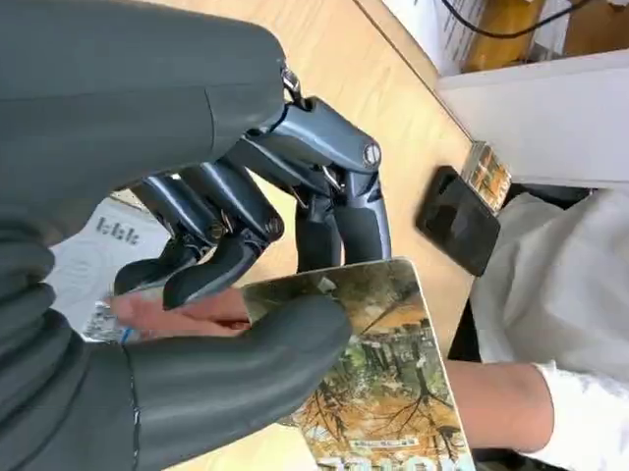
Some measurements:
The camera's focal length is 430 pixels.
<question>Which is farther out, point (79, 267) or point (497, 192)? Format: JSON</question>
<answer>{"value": "point (497, 192)"}</answer>
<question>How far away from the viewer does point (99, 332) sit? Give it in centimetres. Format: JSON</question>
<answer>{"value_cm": 24.5}</answer>
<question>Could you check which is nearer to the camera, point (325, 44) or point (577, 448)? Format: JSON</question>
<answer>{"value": "point (325, 44)"}</answer>
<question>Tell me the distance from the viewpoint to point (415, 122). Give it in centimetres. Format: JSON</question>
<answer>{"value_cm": 42.2}</answer>
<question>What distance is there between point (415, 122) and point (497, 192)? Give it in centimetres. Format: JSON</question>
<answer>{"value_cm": 17.1}</answer>
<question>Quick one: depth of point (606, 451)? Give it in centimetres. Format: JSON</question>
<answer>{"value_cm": 40.8}</answer>
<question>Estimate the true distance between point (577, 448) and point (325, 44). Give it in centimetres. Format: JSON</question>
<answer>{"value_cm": 45.1}</answer>
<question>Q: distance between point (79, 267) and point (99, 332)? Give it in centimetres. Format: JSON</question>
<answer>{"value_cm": 4.0}</answer>
